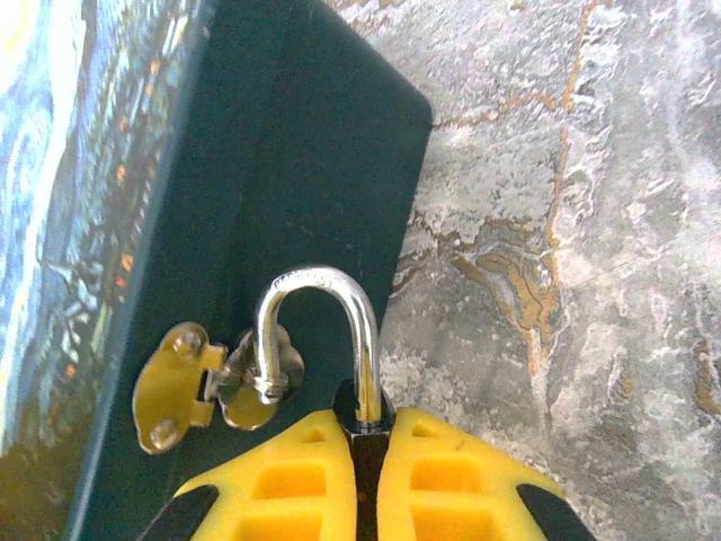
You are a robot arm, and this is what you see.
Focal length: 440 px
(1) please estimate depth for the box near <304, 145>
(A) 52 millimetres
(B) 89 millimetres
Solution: B
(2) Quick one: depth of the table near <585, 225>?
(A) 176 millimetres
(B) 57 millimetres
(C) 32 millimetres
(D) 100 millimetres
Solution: D
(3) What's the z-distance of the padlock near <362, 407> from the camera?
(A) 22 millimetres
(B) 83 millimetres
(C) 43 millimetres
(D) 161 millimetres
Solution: B
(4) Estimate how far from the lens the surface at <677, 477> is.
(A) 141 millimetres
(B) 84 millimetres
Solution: B
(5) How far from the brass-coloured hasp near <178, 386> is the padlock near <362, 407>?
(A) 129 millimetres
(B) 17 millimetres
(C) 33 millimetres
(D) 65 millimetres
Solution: C
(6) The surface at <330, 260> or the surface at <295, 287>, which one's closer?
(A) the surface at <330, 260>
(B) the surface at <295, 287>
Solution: B
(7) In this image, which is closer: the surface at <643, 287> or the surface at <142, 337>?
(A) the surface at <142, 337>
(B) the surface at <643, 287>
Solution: A
